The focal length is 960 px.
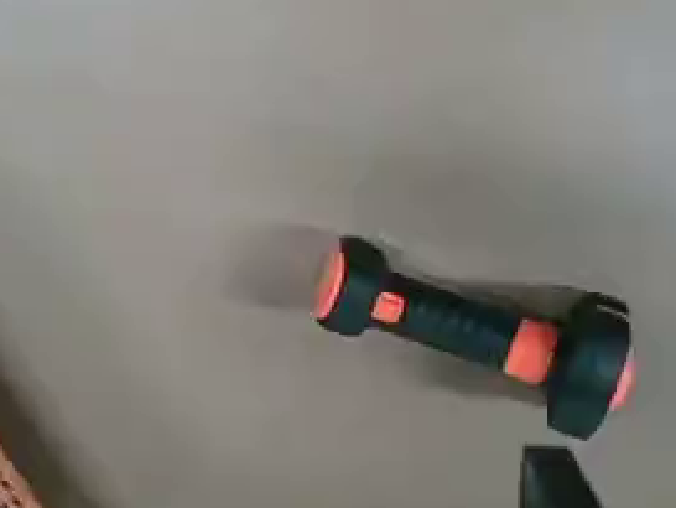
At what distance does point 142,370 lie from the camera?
57.7 centimetres

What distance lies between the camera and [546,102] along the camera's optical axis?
0.565 meters

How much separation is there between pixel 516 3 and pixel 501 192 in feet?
0.363

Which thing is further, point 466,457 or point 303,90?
point 466,457

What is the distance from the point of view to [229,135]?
552 millimetres

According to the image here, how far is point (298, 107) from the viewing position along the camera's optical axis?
0.553m

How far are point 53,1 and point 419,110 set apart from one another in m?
0.219

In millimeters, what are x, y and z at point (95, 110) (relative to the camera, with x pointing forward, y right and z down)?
(542, -139, -83)

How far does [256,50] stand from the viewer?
0.543 meters

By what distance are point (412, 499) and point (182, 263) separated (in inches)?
7.99

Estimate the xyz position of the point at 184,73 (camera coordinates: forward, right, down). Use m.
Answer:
(0.542, -0.088, -0.104)

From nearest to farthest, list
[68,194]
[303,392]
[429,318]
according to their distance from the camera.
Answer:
[429,318]
[68,194]
[303,392]

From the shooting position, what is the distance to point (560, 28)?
0.557m

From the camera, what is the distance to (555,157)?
0.573 meters

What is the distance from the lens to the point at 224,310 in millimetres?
574

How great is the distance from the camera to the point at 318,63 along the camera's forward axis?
548 mm

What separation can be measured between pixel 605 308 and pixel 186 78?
26.9cm

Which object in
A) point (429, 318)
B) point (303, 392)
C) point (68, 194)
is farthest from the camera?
point (303, 392)

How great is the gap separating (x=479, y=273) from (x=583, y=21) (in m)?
0.161

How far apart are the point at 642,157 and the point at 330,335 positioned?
214 mm

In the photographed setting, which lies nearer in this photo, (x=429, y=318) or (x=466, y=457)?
(x=429, y=318)

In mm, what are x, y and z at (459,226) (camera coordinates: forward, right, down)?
(577, 72, -17)
